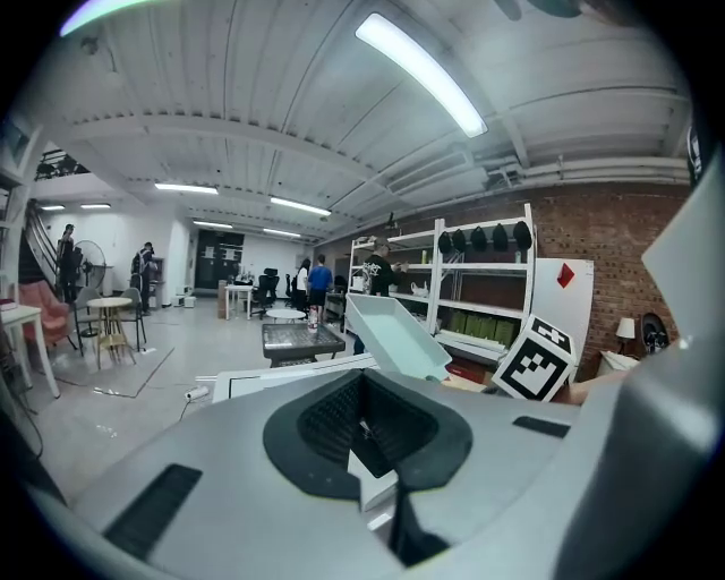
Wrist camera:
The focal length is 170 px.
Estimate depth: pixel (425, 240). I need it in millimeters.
2404 millimeters, roughly.
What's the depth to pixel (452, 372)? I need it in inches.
Somewhere near 72 inches.
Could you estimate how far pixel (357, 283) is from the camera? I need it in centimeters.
Close to 339 centimeters.
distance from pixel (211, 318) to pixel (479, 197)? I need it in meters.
Looks like 5.79 meters.
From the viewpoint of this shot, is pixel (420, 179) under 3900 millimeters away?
Yes
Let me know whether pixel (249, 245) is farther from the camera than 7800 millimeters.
No
